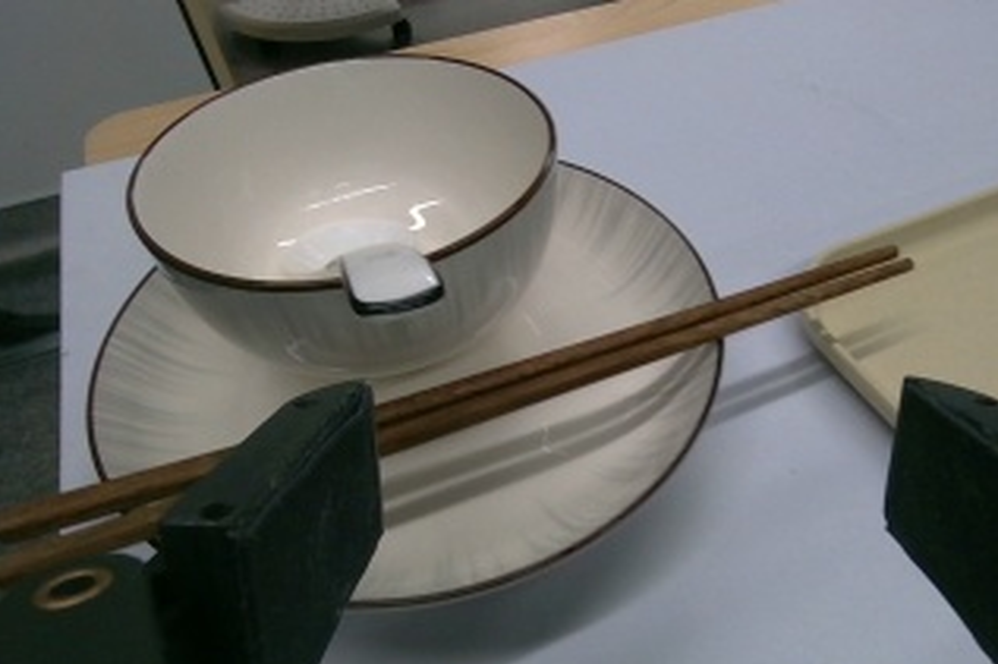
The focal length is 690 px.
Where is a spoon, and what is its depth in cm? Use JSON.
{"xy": [388, 278], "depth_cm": 13.1}
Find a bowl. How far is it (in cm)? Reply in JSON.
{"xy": [354, 190], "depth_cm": 23.2}
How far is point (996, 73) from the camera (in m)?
0.36
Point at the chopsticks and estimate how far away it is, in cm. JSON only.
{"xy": [558, 357], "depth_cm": 18.0}
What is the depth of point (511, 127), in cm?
21.2
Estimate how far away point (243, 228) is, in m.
0.21
